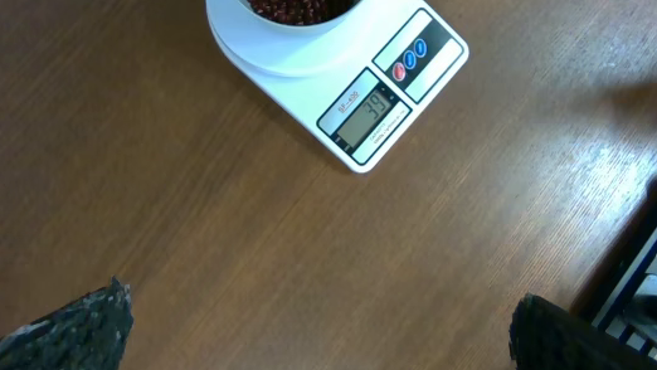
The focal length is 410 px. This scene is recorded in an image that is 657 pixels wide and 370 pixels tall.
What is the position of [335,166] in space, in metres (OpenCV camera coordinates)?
(0.006, -0.017, 0.366)

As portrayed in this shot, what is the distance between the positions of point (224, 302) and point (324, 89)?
202 millimetres

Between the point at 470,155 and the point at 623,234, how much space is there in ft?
0.522

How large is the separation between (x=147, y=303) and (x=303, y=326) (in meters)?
0.136

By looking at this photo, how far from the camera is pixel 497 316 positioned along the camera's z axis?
1.196 feet

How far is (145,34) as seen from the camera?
0.367 metres

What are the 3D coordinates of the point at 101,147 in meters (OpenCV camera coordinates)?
(-0.202, -0.033, 0.361)

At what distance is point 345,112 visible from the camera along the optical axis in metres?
0.348

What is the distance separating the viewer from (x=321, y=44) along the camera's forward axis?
33.0 centimetres

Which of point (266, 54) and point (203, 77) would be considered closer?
point (266, 54)

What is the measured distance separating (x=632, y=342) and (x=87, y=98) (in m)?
0.522

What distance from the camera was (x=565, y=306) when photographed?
36.7cm

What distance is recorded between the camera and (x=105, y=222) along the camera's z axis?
35.7 cm

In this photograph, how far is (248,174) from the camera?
1.191 ft

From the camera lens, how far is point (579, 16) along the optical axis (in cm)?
38.2

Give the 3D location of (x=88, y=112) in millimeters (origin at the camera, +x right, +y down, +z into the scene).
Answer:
(-215, -65, 362)

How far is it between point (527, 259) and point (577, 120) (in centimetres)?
13.8

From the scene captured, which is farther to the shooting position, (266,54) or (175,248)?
(175,248)

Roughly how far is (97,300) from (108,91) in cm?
33.5

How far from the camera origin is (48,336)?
0.070 m
